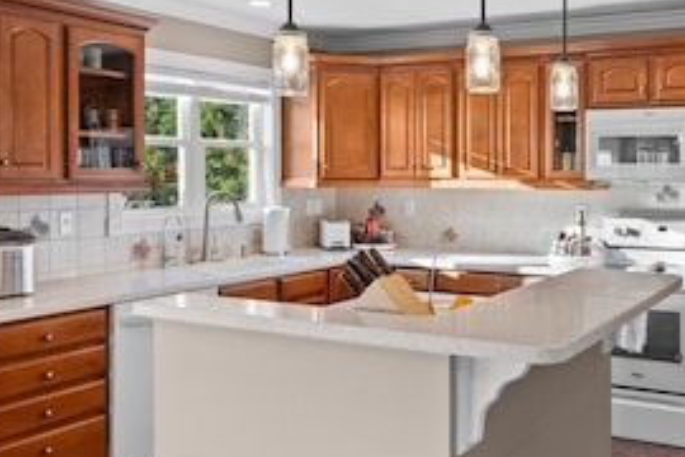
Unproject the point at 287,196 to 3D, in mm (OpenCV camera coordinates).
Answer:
(-336, -207, 5934)

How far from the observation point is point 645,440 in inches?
173

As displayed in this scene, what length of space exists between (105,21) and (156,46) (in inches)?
27.3

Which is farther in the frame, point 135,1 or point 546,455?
point 135,1

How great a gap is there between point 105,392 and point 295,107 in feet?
8.19

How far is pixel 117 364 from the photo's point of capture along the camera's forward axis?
3.92 meters

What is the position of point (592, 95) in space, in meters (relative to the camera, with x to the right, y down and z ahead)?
(1.44, -0.77, 4.84)

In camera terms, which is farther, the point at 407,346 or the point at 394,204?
the point at 394,204

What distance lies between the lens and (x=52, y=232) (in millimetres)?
4514

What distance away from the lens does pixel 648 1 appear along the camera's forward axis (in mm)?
4572

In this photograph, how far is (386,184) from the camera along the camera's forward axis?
565 centimetres

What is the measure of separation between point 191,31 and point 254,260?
135 centimetres

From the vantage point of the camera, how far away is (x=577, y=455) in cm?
290

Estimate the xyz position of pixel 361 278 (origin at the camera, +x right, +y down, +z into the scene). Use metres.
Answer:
(0.07, 0.16, 2.82)

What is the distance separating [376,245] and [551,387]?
10.8ft

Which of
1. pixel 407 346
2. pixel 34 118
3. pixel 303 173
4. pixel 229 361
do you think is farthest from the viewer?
pixel 303 173

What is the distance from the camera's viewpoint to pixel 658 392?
4.36 m

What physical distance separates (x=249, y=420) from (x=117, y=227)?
2637 millimetres

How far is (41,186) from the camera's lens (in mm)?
4057

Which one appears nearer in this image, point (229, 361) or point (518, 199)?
point (229, 361)

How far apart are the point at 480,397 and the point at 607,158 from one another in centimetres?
308

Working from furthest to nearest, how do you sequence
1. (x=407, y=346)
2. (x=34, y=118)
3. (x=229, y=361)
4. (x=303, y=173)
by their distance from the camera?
(x=303, y=173), (x=34, y=118), (x=229, y=361), (x=407, y=346)

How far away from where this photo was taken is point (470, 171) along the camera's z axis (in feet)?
17.6
